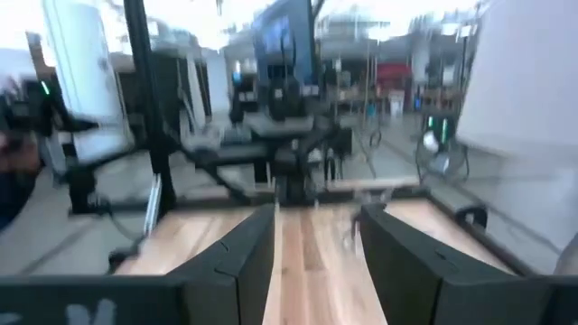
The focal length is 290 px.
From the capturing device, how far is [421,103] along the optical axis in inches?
184.39

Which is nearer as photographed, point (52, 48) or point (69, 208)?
point (69, 208)

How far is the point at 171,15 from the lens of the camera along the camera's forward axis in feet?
13.653

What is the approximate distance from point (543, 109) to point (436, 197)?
617mm

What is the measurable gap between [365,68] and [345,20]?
0.765 metres

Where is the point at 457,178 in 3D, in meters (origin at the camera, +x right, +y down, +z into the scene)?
(1.907, 0.167, 3.309)

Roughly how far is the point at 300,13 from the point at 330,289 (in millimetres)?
939

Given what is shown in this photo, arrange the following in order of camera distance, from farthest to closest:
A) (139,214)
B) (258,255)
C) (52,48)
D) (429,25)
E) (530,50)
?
(429,25) → (52,48) → (139,214) → (530,50) → (258,255)

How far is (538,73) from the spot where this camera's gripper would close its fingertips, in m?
0.216

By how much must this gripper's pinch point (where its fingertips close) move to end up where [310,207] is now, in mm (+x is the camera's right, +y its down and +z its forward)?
(46, 101, 693)

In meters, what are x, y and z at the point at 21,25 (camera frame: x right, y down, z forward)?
(-2.928, -1.504, 3.169)

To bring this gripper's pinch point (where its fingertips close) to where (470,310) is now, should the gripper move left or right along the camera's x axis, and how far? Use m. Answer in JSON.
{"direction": "right", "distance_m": 0.021}

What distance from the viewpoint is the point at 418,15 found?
4352mm

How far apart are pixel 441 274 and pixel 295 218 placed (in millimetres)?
688

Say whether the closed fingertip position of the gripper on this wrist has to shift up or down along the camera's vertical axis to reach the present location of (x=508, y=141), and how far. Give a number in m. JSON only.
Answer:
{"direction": "up", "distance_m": 0.036}

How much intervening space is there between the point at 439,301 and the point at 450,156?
12.097 ft

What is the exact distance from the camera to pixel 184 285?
35 millimetres

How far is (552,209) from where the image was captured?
2.517 metres

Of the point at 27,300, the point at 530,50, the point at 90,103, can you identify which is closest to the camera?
the point at 27,300

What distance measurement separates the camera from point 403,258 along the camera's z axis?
73 millimetres

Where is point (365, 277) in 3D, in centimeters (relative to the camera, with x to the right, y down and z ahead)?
(13.3, 20.0, 51.2)

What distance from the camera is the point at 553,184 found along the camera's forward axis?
3013 millimetres

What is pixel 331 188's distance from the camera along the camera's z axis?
890mm

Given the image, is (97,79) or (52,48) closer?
(52,48)

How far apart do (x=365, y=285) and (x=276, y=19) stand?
111.8 cm

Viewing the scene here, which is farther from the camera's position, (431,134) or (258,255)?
(431,134)

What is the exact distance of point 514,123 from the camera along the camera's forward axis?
22.2 centimetres
